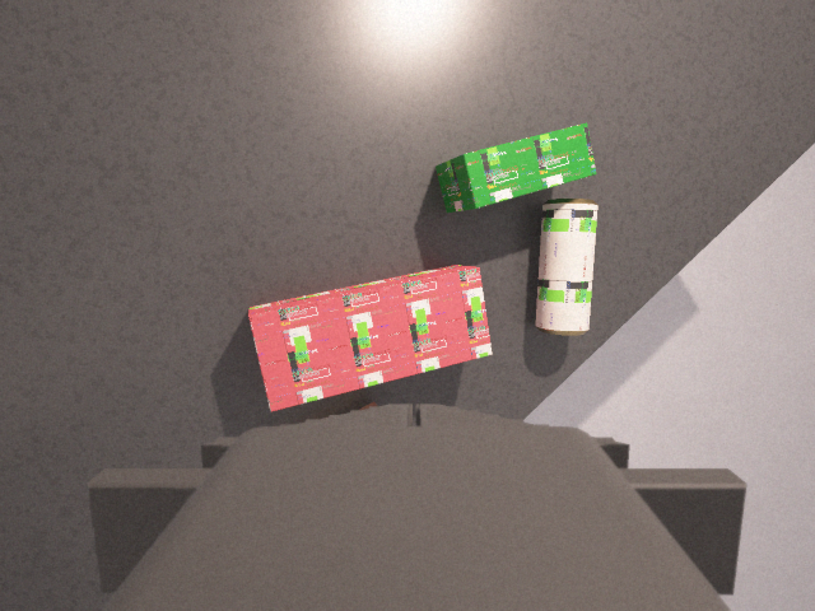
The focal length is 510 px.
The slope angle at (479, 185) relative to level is 1 deg.
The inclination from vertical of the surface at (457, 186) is 0 deg.
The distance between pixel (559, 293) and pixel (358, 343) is 207mm.
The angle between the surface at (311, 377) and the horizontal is 0 deg.
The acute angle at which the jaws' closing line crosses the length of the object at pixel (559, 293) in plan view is 88 deg.
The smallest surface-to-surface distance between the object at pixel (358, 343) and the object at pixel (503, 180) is 52mm.
